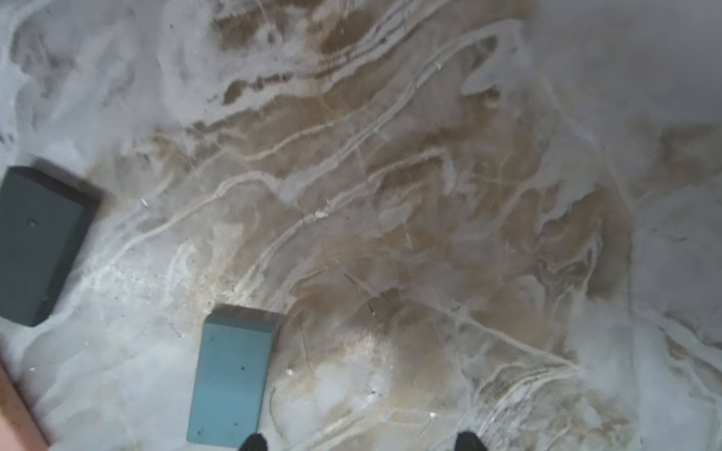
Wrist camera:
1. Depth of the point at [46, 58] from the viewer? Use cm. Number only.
12.4
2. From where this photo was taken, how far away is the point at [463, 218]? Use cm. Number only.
14.7
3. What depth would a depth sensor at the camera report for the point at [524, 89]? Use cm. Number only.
14.2
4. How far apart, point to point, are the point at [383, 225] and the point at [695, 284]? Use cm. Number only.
13.8
